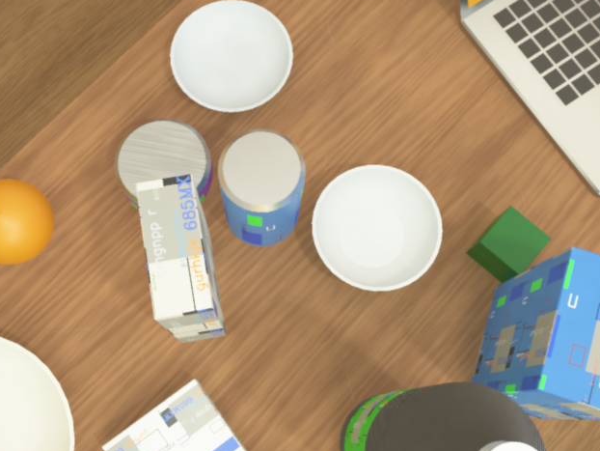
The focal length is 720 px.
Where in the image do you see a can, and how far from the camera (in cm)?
(162, 156), 62.9 cm

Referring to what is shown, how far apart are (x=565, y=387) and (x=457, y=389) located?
0.386 feet

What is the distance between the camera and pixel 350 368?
62.6cm

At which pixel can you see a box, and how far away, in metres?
(179, 259), 0.472 metres

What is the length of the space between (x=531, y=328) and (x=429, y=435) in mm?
186

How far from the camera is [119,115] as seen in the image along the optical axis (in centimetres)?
67.4

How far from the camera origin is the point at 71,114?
67.2cm

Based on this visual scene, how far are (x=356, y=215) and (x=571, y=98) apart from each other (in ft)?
0.756

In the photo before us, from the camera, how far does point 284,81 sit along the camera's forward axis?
0.665 m

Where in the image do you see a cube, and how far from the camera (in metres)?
(508, 245), 0.615 metres

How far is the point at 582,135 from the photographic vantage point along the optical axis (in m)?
0.678

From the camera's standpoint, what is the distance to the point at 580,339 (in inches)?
18.73

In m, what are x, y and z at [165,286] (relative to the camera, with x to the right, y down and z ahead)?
(-0.088, 0.040, 0.467)

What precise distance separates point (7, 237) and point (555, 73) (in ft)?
1.685

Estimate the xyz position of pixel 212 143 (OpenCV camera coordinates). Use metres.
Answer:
(-0.082, -0.076, 0.672)

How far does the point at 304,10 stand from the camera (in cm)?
71.1

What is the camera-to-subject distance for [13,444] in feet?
1.940
